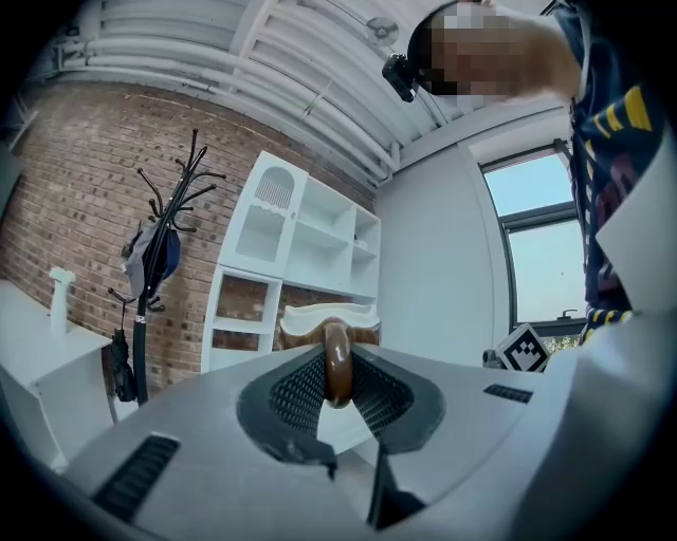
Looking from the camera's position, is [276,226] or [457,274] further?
[457,274]

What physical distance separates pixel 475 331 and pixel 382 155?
5.323 feet

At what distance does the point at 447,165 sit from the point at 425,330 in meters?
1.51

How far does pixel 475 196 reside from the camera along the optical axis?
3.196 ft

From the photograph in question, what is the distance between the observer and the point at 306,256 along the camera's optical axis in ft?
3.61

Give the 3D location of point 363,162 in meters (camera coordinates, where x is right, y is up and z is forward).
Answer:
(0.248, 1.027, 1.376)

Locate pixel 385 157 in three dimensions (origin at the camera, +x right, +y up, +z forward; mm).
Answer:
(452, 1041, 1304)

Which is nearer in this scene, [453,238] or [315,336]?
[315,336]

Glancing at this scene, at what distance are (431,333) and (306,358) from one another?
50.66 inches

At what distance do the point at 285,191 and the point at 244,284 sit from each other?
0.60 metres

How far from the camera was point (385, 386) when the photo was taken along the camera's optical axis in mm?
66

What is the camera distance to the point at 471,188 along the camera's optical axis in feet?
3.29

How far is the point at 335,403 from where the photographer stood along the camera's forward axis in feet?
0.28

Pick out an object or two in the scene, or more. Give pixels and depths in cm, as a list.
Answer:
- brown handle [336, 364]: 9.2 cm

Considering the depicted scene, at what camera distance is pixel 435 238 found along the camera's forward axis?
1.20 metres

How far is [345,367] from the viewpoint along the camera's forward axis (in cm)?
9.2

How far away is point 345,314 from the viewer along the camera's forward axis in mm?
127
